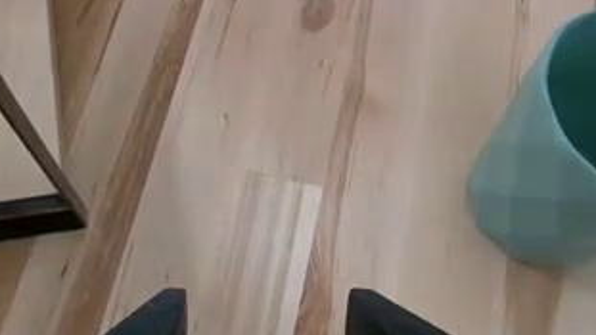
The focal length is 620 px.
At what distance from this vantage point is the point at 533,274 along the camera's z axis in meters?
0.313

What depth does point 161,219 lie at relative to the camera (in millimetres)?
302

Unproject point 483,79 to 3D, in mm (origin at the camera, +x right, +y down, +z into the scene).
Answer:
(100, -48, 360)

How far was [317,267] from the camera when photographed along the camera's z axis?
30.2 centimetres

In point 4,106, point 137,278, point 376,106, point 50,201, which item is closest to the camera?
point 4,106

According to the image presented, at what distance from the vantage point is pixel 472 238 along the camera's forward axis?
1.044 ft

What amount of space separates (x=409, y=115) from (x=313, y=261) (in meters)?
0.098

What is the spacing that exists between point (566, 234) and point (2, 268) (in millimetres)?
253

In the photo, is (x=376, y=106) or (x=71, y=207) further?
(x=376, y=106)

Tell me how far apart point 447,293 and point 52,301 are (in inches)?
7.40

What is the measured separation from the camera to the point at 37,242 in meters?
0.289

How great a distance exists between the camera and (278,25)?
359mm

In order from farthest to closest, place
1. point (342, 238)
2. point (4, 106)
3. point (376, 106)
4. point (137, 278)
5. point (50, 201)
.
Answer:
point (376, 106), point (342, 238), point (137, 278), point (50, 201), point (4, 106)

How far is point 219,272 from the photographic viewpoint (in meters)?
0.295

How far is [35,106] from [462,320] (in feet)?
0.727

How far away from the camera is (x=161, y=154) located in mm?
317

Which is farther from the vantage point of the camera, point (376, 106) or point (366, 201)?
point (376, 106)

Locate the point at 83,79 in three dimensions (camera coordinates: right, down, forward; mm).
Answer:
(-118, -48, 330)

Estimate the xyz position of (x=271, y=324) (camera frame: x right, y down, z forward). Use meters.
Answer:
(-0.013, 0.074, 0.287)

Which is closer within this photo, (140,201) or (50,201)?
(50,201)

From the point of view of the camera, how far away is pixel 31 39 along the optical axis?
286 mm

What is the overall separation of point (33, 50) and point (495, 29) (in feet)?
0.831
